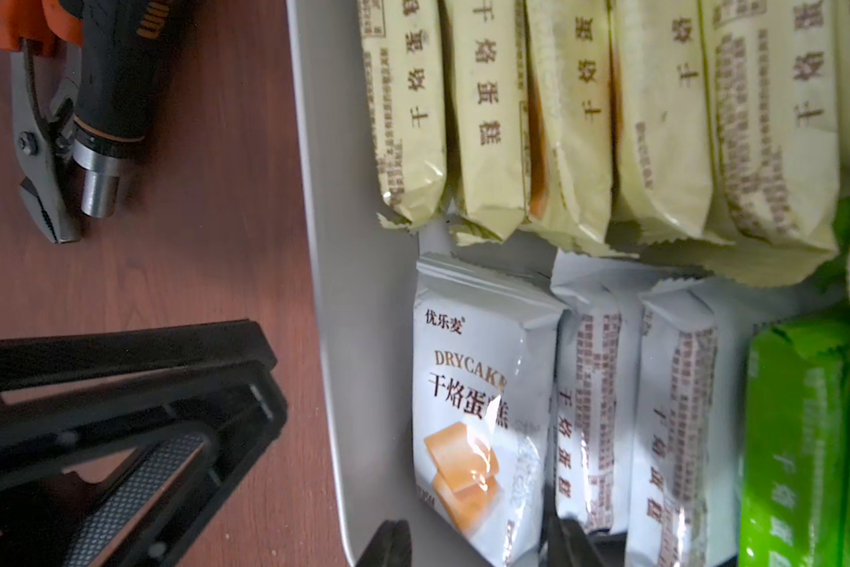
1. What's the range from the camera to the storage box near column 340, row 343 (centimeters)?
12.2 centimeters
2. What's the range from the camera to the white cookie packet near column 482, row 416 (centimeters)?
12.3 centimeters
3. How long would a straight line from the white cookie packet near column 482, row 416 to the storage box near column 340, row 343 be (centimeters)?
4.3 centimeters
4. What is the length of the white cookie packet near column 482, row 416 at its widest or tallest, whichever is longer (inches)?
2.9 inches
